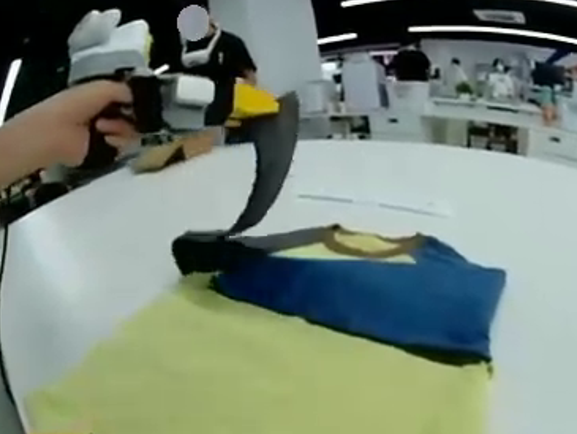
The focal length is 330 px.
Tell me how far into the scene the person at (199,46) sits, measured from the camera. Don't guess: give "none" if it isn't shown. 155.4 cm
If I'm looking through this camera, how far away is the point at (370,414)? 17.5 cm
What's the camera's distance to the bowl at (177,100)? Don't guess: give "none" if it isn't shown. none
